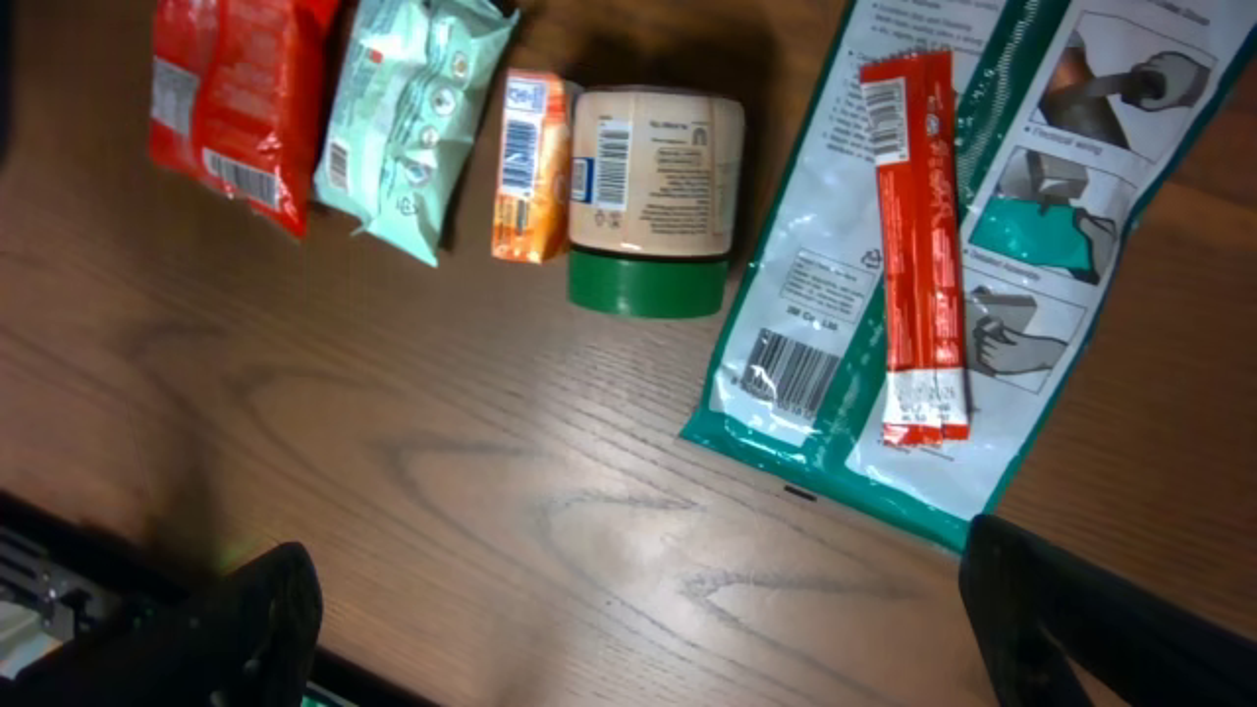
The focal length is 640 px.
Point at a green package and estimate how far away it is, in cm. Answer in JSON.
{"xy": [425, 42], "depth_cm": 28.3}
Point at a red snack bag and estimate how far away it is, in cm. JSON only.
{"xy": [238, 48], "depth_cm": 30.4}
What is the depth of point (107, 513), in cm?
46.0
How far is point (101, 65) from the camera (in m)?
0.370
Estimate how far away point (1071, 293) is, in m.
0.241
